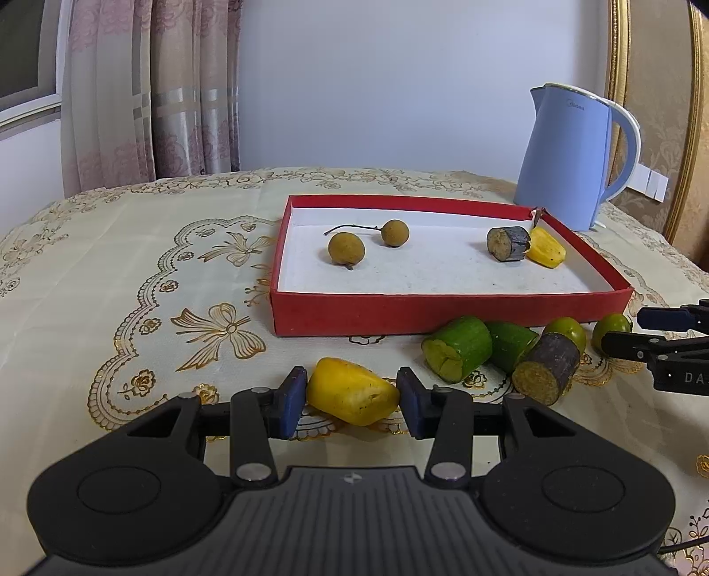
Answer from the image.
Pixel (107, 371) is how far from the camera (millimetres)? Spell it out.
One hundred seventy millimetres
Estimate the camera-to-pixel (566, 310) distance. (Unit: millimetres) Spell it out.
Two hundred twenty millimetres
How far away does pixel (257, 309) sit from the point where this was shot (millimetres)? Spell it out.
Two hundred thirty-five millimetres
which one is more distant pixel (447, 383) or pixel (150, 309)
Pixel (150, 309)
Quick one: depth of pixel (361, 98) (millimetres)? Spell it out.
One thousand five millimetres
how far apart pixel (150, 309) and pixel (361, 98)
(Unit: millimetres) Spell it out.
One thousand fifty-nine millimetres
